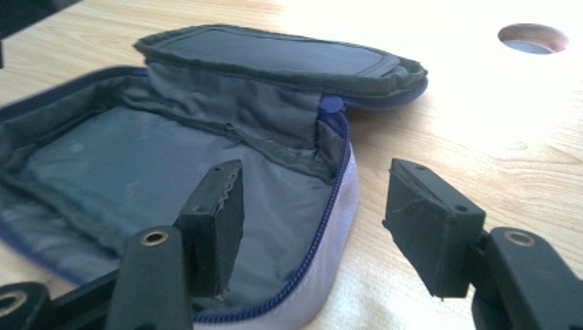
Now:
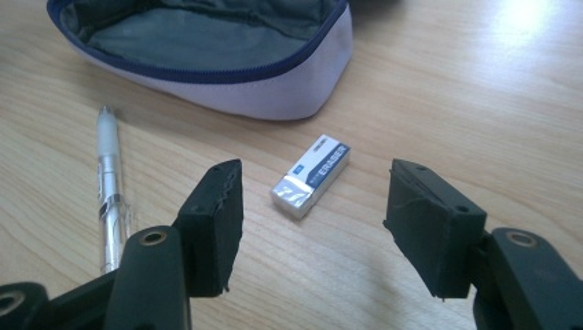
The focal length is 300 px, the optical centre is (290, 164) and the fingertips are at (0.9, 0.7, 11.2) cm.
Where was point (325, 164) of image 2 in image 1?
out of view
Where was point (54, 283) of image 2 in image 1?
out of view
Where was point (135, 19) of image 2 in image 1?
[91, 125]
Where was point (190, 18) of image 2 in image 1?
[156, 125]
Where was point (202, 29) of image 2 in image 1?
[170, 144]
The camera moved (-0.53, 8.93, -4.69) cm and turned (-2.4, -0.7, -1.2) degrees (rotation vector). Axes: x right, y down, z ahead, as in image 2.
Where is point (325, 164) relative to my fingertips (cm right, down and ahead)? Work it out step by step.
In image 1: out of view, so can't triangulate
Depth by eye ≈ 14.6 cm
Right of the camera = (x − centre x) × depth / focal length = (325 − 290) × 14.6 / 300 = 1.7 cm
Down from the camera = (y − centre y) × depth / focal length = (164 − 164) × 14.6 / 300 = 0.0 cm
Offset = (right, down, depth) − fingertips = (1.7, 0.0, 14.6) − (0.9, 0.7, 11.2) = (0.8, -0.7, 3.4) cm
Between the fingers? no
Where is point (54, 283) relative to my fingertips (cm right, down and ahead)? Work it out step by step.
In image 1: out of view, so can't triangulate
Depth by eye ≈ 13.4 cm
Right of the camera ≈ -10.7 cm
Down from the camera ≈ 5.4 cm
Offset = (right, down, depth) − fingertips = (-10.7, 5.4, 13.4) − (0.9, 0.7, 11.2) = (-11.6, 4.7, 2.2) cm
Between the fingers? no
